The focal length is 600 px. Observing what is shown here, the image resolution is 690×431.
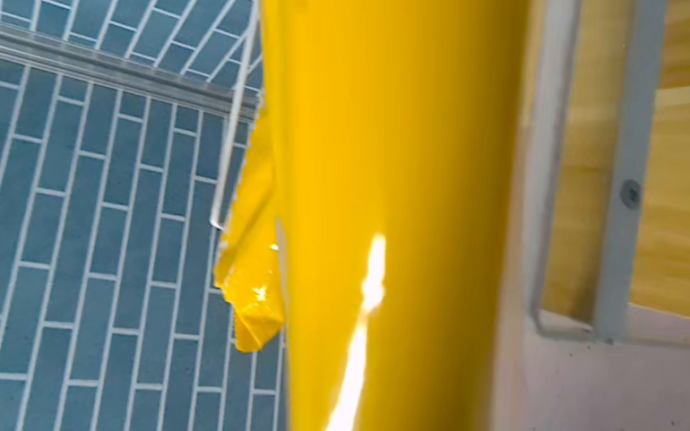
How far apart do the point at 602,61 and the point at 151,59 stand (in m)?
0.786

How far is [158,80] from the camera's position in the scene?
88.0 cm

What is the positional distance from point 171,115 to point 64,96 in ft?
0.482

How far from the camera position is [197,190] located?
898 mm

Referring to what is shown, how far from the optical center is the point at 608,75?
0.559ft

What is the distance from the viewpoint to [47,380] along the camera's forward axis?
76.1 centimetres

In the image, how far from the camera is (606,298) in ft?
0.549

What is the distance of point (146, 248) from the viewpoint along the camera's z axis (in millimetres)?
847

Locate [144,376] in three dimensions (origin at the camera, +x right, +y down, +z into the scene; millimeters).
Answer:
(-259, 190, 818)

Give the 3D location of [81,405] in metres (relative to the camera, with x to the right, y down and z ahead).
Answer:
(-0.322, 0.211, 0.774)

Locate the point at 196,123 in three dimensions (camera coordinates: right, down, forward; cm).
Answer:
(-22.5, -13.4, 91.5)

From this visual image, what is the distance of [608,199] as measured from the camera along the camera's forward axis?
0.167 m

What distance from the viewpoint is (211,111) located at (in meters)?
0.930

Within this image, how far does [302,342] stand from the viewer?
6.3 centimetres

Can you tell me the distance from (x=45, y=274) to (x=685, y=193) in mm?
724
